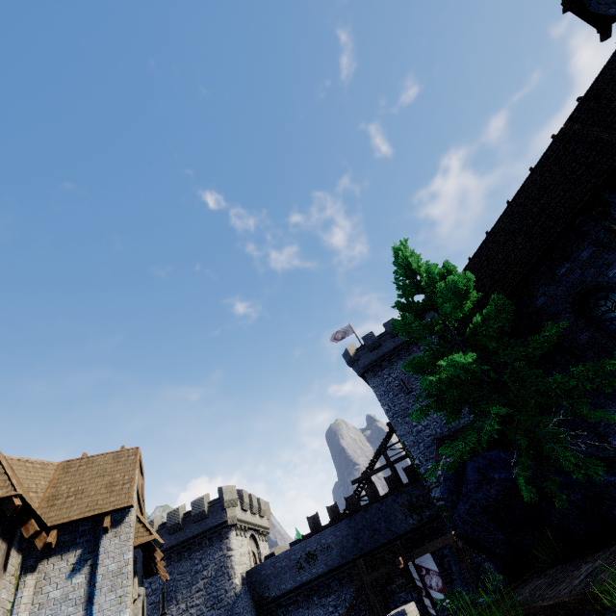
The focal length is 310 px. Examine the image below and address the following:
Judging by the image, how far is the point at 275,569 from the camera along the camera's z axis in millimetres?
26406

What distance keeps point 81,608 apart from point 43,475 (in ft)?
17.3

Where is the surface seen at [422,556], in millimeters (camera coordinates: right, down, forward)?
(7325, 15980, 19781)

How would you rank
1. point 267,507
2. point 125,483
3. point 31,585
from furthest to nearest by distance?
point 267,507
point 125,483
point 31,585

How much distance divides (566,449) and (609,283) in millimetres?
4725

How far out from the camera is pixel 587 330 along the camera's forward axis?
8.48 metres

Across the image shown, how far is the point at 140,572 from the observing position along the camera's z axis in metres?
13.3

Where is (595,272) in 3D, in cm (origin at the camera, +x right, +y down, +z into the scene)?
(782, -96, 838)

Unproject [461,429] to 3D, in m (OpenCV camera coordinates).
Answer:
(12.19, 9.67, 24.45)

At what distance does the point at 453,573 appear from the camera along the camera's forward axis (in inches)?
883

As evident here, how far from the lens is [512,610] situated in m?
4.58

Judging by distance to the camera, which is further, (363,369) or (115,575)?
(363,369)

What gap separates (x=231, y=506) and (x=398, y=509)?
50.1 feet

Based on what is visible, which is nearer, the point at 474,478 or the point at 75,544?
the point at 474,478

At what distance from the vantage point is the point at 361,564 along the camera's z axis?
21906mm

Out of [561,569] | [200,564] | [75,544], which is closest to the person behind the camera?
[561,569]

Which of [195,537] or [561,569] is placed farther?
[195,537]

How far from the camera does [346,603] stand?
23.8 m

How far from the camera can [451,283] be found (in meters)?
8.64

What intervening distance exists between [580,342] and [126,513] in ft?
52.8

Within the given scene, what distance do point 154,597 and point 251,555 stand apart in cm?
838

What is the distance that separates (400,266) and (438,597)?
20.8 m

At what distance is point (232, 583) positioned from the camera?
84.0ft
